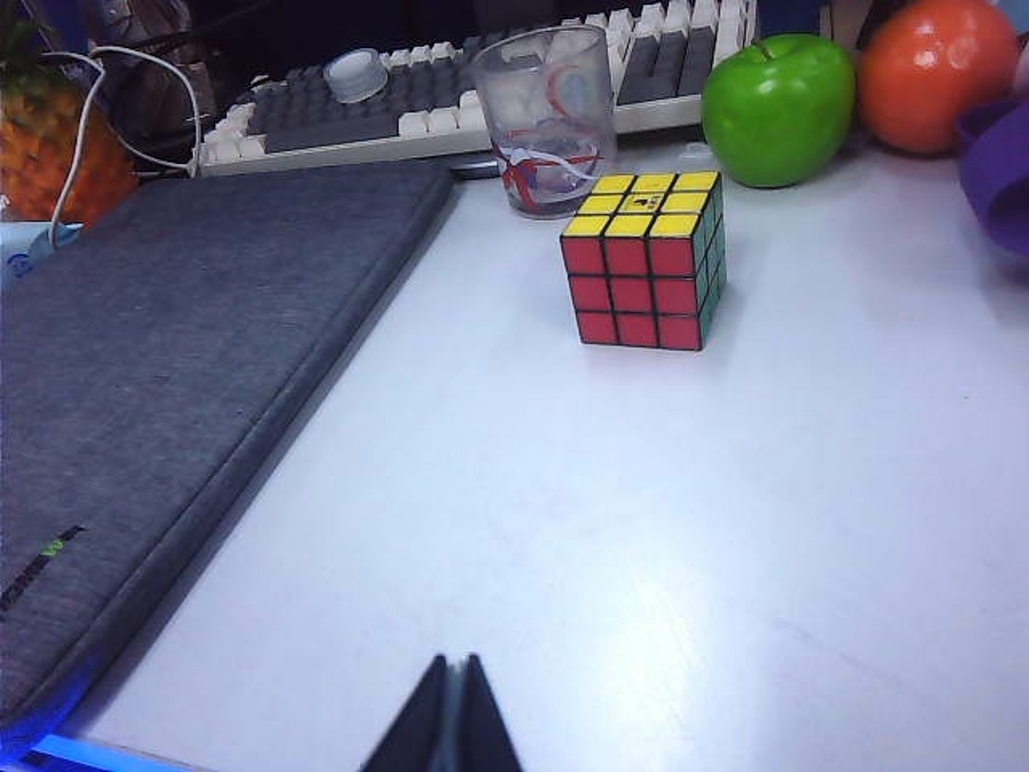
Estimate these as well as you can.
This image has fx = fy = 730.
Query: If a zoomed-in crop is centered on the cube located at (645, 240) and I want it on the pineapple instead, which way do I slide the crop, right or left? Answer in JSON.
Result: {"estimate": "left"}
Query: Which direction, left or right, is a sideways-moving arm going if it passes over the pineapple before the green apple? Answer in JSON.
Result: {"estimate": "right"}
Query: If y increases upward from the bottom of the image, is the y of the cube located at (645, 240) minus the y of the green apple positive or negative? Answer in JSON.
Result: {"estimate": "negative"}
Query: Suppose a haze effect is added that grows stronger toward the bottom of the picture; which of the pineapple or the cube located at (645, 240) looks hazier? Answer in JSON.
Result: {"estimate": "the cube"}
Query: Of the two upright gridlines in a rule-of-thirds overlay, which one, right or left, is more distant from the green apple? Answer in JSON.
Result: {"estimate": "left"}
